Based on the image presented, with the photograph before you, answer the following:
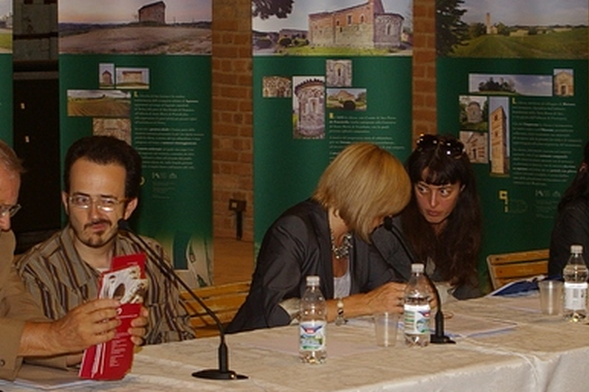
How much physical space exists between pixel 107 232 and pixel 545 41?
3.92 m

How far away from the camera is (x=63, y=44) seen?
767cm

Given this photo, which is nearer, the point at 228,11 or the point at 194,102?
the point at 194,102

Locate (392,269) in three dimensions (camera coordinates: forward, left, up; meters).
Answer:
(4.78, -0.31, -0.23)

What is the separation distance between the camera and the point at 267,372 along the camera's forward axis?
11.5 ft

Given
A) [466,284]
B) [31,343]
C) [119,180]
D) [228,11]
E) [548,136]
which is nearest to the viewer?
[31,343]

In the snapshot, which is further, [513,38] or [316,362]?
[513,38]

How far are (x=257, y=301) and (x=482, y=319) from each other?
65 centimetres

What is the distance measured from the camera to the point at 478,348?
12.7 feet

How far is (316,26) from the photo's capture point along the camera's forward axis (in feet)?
24.3

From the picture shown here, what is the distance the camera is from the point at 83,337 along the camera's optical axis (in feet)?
10.8

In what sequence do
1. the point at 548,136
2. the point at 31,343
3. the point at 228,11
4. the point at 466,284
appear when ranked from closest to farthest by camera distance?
the point at 31,343 → the point at 466,284 → the point at 548,136 → the point at 228,11

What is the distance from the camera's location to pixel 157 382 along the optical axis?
3428mm

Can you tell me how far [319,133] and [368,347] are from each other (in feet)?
11.7

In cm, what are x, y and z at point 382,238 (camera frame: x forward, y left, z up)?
(488, -28, -14)

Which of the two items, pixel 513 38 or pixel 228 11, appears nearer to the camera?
pixel 513 38

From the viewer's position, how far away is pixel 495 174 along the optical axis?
760 cm

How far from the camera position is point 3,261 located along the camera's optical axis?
370 cm

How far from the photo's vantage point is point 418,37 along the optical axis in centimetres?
991

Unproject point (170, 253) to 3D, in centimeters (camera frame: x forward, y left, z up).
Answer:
(755, 62, -29)

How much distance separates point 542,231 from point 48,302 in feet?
13.2

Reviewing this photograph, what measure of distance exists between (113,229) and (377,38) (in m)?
3.55

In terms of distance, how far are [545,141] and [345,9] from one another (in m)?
1.17
